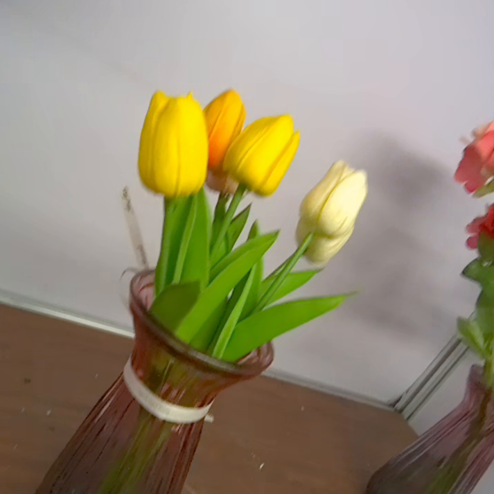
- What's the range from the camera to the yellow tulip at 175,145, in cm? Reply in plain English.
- The yellow tulip at 175,145 is at a depth of 21.5 centimeters.
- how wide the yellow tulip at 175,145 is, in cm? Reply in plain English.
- Side to side, the width of the yellow tulip at 175,145 is about 3.2 centimeters.
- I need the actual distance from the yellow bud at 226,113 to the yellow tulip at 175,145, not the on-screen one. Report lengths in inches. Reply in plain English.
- The straight-line distance between the yellow bud at 226,113 and the yellow tulip at 175,145 is 2.9 inches.
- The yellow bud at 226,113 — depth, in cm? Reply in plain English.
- Along the camera's viewing axis, the yellow bud at 226,113 is 27.4 centimeters out.
